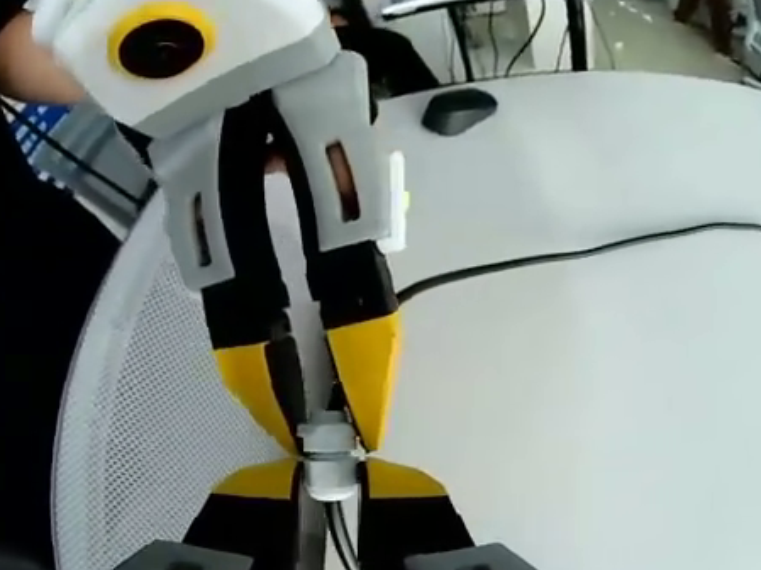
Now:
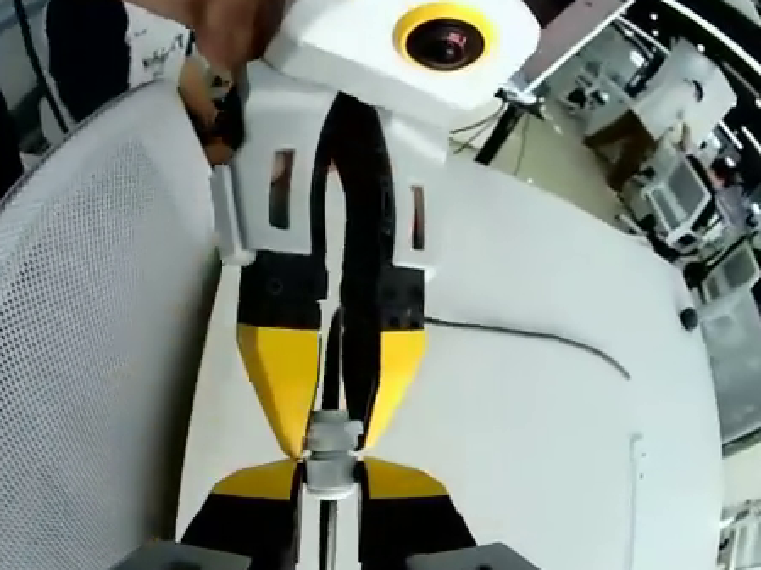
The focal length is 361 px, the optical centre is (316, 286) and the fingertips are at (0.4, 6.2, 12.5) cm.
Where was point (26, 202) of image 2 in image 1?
[127, 265]
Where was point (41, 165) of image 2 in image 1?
[131, 234]
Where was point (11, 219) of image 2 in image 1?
[116, 284]
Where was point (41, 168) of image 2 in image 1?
[132, 236]
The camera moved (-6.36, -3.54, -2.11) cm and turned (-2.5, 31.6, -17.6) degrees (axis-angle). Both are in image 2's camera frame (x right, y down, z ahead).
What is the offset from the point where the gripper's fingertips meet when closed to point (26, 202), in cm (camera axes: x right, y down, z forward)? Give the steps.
Same point in image 1: (127, 265)
Lens distortion: too large to triangulate
Depth by eye ≈ 15.5 cm
Right of the camera ≈ -17.0 cm
Down from the camera ≈ -4.9 cm
From the fingertips = (right, down, depth) - fingertips = (-17.0, -4.9, 15.5) - (0.4, 6.2, 12.5) = (-17.4, -11.1, 3.0) cm
Would the fingertips close on that exact spot? no
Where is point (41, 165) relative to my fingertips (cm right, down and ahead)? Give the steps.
Same point in image 1: (131, 234)
Lens distortion: too large to triangulate
Depth by eye ≈ 16.3 cm
Right of the camera ≈ -16.8 cm
Down from the camera ≈ -7.4 cm
From the fingertips = (right, down, depth) - fingertips = (-16.8, -7.4, 16.3) - (0.4, 6.2, 12.5) = (-17.2, -13.6, 3.8) cm
Would the fingertips close on that exact spot? no
